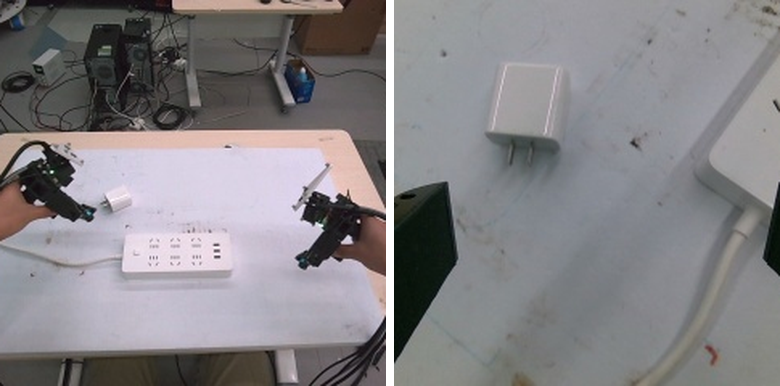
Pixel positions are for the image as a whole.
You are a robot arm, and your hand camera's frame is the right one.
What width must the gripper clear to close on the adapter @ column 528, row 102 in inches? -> I'd say 1.8 in.
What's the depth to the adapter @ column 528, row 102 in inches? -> Roughly 8.4 in from the viewpoint.
